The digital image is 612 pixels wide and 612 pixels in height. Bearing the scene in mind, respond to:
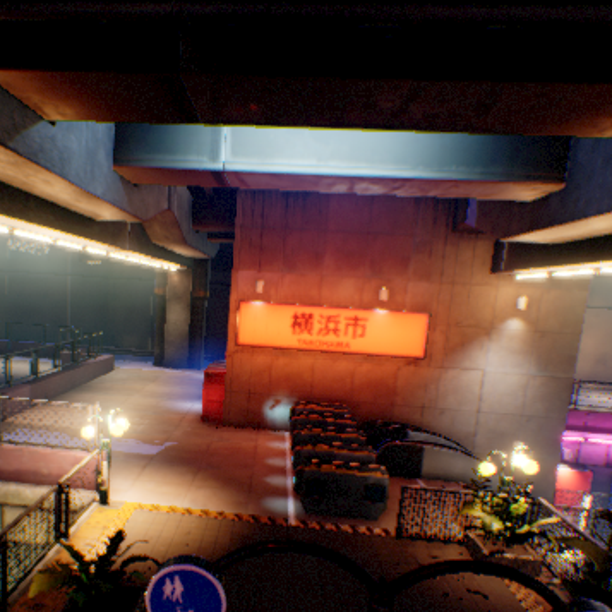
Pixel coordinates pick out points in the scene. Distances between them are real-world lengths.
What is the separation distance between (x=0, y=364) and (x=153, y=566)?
25.4 m

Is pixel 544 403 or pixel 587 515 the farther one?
pixel 544 403

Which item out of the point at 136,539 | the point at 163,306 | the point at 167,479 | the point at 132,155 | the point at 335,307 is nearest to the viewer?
the point at 136,539

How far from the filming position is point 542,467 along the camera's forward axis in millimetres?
20896

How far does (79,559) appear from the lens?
23.4ft

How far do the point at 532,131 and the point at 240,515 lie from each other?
906 centimetres

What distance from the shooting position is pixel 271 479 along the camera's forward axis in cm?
1470

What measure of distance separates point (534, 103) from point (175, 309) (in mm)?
27643

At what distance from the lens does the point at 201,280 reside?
3370cm

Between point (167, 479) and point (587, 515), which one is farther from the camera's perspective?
point (167, 479)

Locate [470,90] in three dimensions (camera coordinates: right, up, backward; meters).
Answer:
(1.92, 2.56, -7.60)

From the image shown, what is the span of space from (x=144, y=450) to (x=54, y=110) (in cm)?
1067

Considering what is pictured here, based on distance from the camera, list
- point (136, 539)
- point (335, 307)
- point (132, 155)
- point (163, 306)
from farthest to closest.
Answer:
point (163, 306), point (335, 307), point (132, 155), point (136, 539)

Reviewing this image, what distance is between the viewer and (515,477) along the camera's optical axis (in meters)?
20.9

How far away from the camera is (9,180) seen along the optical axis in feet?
32.4

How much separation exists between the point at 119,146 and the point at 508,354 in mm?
14975

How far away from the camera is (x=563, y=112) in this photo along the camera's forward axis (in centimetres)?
838

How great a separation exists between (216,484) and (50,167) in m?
8.71

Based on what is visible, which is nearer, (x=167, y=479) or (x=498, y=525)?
(x=498, y=525)

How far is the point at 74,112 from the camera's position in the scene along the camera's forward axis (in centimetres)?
864

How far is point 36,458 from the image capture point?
12.1m

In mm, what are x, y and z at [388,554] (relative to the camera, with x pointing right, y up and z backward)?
(1645, -5062, -10917)

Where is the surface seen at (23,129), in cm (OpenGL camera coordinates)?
(-420, 259, -798)
